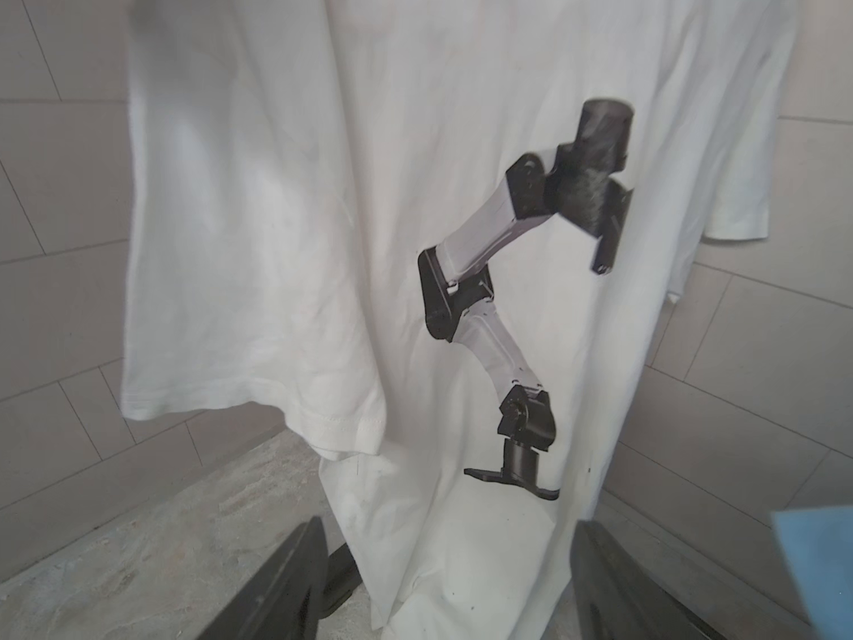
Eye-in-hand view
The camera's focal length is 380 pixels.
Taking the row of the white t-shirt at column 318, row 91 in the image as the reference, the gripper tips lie below it.
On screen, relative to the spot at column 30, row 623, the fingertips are higher.
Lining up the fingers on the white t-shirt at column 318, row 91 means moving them 7.1 cm left and 9.9 cm up.
